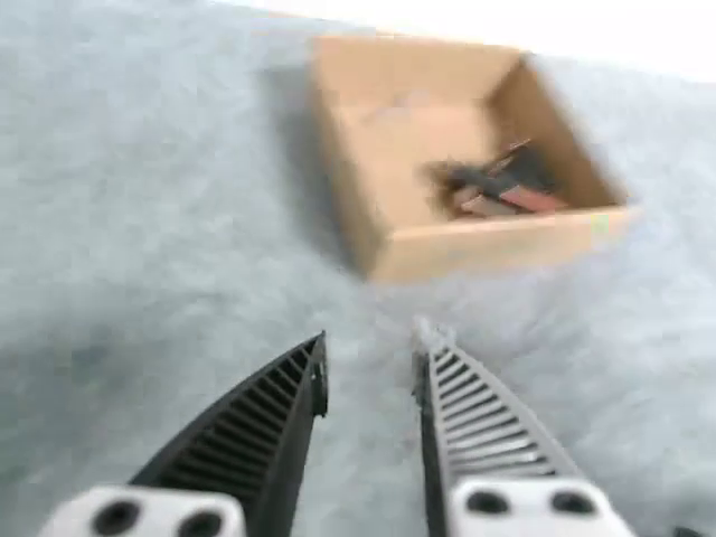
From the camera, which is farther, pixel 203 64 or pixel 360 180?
pixel 203 64

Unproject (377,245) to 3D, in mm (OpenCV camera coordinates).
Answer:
(9, -11, 239)

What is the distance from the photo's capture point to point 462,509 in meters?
0.073

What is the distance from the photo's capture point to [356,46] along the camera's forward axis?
0.311 metres

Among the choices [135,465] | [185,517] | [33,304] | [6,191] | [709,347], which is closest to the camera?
[185,517]

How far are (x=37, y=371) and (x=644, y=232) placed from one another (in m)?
0.348

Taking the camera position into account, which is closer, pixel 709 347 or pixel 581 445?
pixel 581 445

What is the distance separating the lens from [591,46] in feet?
1.484

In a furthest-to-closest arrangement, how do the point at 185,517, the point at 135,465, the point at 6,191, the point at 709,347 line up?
the point at 709,347 → the point at 6,191 → the point at 135,465 → the point at 185,517

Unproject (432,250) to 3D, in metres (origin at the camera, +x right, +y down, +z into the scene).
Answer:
(0.037, -0.009, 0.253)

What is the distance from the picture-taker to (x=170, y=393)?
0.219 m

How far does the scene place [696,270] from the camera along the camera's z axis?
1.050ft

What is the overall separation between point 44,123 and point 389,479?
0.861 ft

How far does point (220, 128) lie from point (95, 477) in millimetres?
200

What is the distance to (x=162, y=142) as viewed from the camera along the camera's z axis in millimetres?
291

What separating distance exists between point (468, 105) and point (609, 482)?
0.833 feet

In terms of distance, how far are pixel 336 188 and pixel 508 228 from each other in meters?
0.097

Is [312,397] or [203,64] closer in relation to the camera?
[312,397]

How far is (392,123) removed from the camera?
1.107 ft

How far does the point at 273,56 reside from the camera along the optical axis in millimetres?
353

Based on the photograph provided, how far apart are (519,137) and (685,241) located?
12.7cm

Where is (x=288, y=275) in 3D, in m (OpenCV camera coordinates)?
(-0.036, 0.004, 0.260)

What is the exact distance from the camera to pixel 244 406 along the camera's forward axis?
102 millimetres
